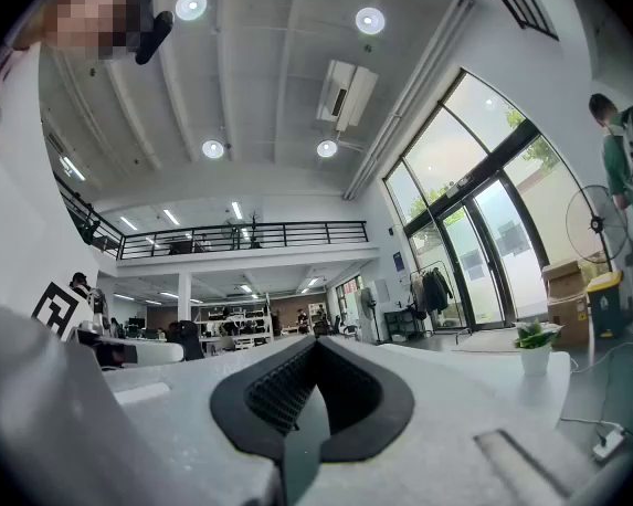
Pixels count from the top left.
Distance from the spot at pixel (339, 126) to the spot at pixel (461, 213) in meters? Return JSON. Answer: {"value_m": 3.37}
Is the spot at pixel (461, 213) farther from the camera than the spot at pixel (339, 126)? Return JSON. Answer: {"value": false}
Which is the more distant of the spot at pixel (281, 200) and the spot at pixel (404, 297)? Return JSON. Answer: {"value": "spot at pixel (281, 200)"}
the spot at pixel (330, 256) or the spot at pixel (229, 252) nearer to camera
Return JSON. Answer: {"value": "spot at pixel (229, 252)"}
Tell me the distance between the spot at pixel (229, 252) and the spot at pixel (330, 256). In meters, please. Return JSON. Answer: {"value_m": 2.57}
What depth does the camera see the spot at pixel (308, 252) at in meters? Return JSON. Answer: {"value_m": 4.29}
